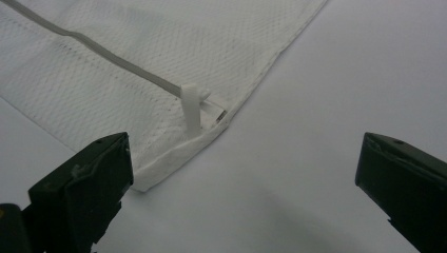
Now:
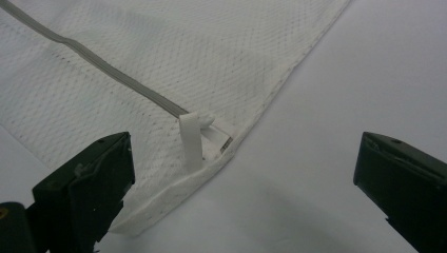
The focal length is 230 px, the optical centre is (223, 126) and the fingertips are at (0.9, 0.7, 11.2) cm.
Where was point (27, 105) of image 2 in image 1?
[39, 90]
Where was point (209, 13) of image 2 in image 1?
[203, 7]
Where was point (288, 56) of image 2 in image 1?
[276, 43]
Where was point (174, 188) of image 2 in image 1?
[176, 150]
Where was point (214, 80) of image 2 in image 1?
[209, 65]
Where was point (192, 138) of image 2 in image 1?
[192, 106]
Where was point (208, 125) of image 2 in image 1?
[205, 100]
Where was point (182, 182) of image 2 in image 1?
[183, 146]
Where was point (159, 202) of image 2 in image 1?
[164, 162]
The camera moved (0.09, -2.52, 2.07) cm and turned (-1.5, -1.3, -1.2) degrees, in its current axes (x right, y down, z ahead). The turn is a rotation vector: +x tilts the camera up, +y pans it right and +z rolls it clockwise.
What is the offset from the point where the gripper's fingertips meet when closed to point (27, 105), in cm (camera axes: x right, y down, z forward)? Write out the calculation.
Match in image 1: (39, 90)
Lens distortion: small
Corrected for the turn = (39, 90) rotated by (1.5, 1.3, 1.2) degrees = (47, 81)
Disparity in y = 81 - 105 = -24 px
Pixels from centre = 81 - 126 = -45 px
Depth = (focal length * move down - pixels from centre * move ahead) / disparity = (230 * (-2.52) - (-45) * 2.07) / (-24) = (-579.6 - (-93.15)) / (-24) = -486.45 / (-24) = 20.3 cm
Right of the camera = (x - centre x) * depth / focal length = (27 - 223) * 20.3 / 230 = -17.3 cm
Down from the camera = (y - centre y) * depth / focal length = (105 - 126) * 20.3 / 230 = -1.9 cm
From the fingertips = (right, down, depth) - fingertips = (-17.3, -1.9, 20.3) - (0.9, 0.7, 11.2) = (-18.2, -2.6, 9.1) cm
Between the fingers? no
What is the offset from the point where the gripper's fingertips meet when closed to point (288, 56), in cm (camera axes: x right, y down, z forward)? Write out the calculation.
Match in image 1: (276, 43)
Lens distortion: small
Corrected for the turn = (276, 43) rotated by (1.5, 1.3, 1.2) degrees = (284, 37)
Disparity in y = 37 - 56 = -19 px
Pixels from centre = 37 - 126 = -89 px
Depth = (focal length * move down - pixels from centre * move ahead) / disparity = (230 * (-2.52) - (-89) * 2.07) / (-19) = (-579.6 - (-184.23)) / (-19) = -395.37 / (-19) = 20.8 cm
Right of the camera = (x - centre x) * depth / focal length = (288 - 223) * 20.8 / 230 = 5.9 cm
Down from the camera = (y - centre y) * depth / focal length = (56 - 126) * 20.8 / 230 = -6.3 cm
From the fingertips = (right, down, depth) - fingertips = (5.9, -6.3, 20.8) - (0.9, 0.7, 11.2) = (5.0, -7.0, 9.6) cm
Between the fingers? no
